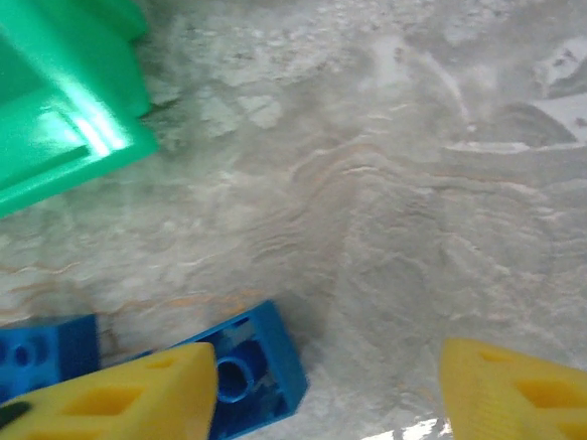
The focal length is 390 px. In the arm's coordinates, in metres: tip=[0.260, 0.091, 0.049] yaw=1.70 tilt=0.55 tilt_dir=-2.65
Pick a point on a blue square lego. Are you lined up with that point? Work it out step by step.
Blue square lego: pixel (45, 351)
Spot straight below the gripper: (351, 324)
Offset right in the picture ~ -0.101 m
Offset up in the picture ~ -0.008 m
Picture right, in the arm's axes = (cos(yaw), sin(yaw)) = (cos(1.70), sin(1.70)) = (-0.129, 0.992)
Picture up, in the arm's axes = (-sin(yaw), cos(yaw)) = (-0.992, -0.129)
Move = offset right * picture right + offset up * picture up = -0.101 * (-0.129, 0.992) + (-0.008) * (-0.992, -0.129) = (0.021, -0.099) m
Target = tip + move = (0.260, 0.091) + (0.021, -0.099) = (0.281, -0.008) m
Distance to move = sqrt(0.021**2 + (-0.099)**2) = 0.101 m
Lined up (within 0.02 m)? 0.101 >= 0.02, so no
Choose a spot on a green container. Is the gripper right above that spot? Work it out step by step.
Green container: pixel (72, 89)
Spot straight below the gripper: (351, 324)
Offset right in the picture ~ -0.063 m
Offset up in the picture ~ 0.068 m
Picture right, in the arm's axes = (cos(yaw), sin(yaw)) = (cos(1.70), sin(1.70)) = (-0.129, 0.992)
Picture up, in the arm's axes = (-sin(yaw), cos(yaw)) = (-0.992, -0.129)
Move = offset right * picture right + offset up * picture up = -0.063 * (-0.129, 0.992) + 0.068 * (-0.992, -0.129) = (-0.059, -0.071) m
Target = tip + move = (0.260, 0.091) + (-0.059, -0.071) = (0.201, 0.020) m
Distance to move = sqrt((-0.059)**2 + (-0.071)**2) = 0.092 m
Lined up (within 0.02 m)? 0.092 >= 0.02, so no
